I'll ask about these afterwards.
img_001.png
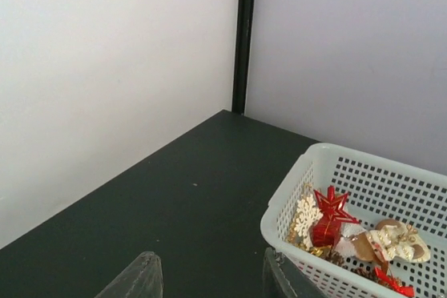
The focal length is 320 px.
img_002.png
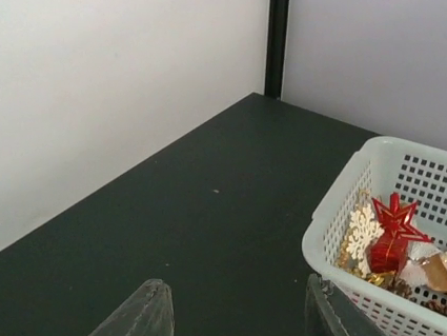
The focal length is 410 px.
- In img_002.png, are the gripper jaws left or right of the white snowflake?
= left
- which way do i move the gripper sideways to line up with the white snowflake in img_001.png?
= right
